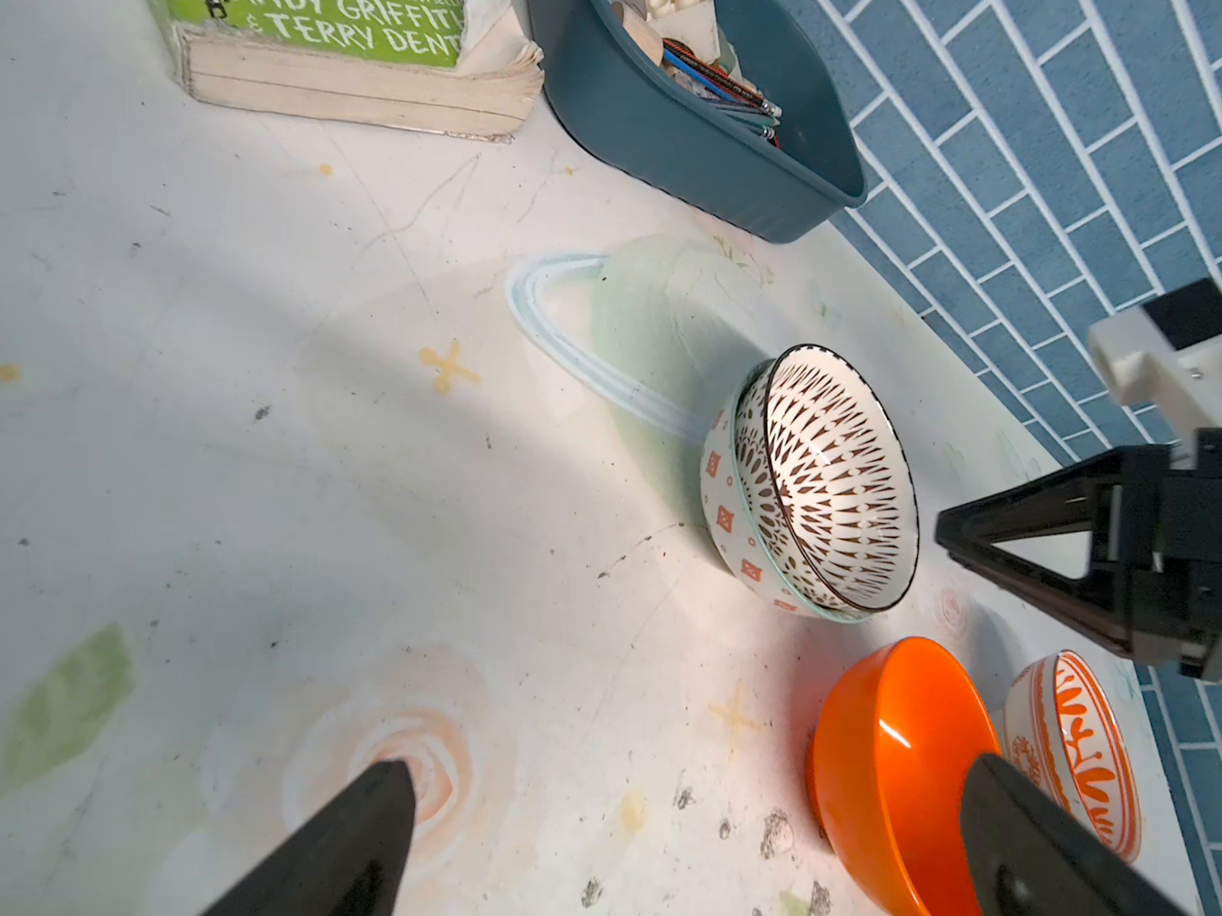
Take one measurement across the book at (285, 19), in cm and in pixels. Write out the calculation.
True size: about 12.6 cm
Endpoints: (156, 19), (516, 19)
Size in the image = 516 - 156 = 360 px
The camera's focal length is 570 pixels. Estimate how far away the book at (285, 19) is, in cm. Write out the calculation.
Depth = focal length * true size / size in the image = 570 * 12.6 / 360 = 19.9 cm
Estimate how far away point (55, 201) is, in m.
0.16
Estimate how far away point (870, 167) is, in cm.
51.6
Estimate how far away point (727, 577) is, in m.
0.28
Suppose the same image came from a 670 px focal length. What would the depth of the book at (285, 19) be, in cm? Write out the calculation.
Depth = focal length * true size / size in the image = 670 * 12.6 / 360 = 23.4 cm
